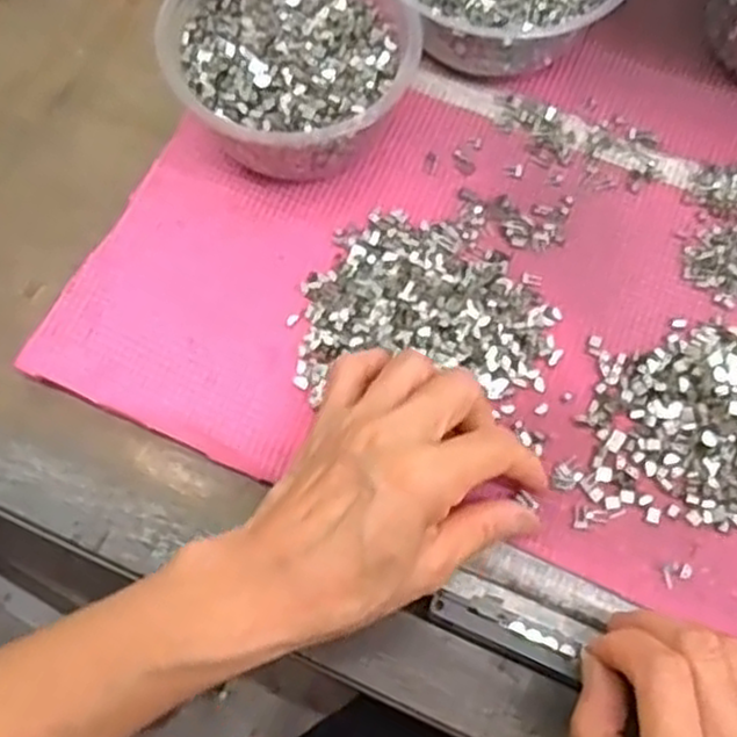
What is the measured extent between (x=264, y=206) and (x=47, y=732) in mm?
252

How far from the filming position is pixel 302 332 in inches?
15.76

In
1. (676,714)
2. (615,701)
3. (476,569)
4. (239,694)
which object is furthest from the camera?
(239,694)

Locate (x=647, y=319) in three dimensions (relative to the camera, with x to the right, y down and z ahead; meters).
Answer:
(0.134, -0.023, 0.401)

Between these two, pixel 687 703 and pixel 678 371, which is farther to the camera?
pixel 678 371

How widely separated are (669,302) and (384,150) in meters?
0.162

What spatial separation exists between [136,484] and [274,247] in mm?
129

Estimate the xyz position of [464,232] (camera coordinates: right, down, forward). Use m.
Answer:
(0.048, -0.066, 0.417)

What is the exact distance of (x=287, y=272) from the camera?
41.3 centimetres

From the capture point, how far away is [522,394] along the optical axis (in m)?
0.388

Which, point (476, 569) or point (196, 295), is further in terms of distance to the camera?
point (196, 295)

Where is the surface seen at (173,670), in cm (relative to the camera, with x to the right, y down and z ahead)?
(-6.8, 10.5, 29.8)

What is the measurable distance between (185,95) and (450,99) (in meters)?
0.140

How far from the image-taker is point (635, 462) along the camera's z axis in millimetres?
373

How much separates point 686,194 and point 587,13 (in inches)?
3.97

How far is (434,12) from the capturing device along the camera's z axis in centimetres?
41.1

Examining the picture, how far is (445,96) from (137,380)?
0.215 meters

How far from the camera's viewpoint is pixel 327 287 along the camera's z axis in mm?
407

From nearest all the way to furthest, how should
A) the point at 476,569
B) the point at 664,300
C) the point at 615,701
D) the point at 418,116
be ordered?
the point at 615,701
the point at 476,569
the point at 664,300
the point at 418,116

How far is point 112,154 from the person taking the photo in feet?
1.517

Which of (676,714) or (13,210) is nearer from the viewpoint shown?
(676,714)

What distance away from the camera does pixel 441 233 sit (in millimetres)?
416

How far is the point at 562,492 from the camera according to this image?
0.371 meters
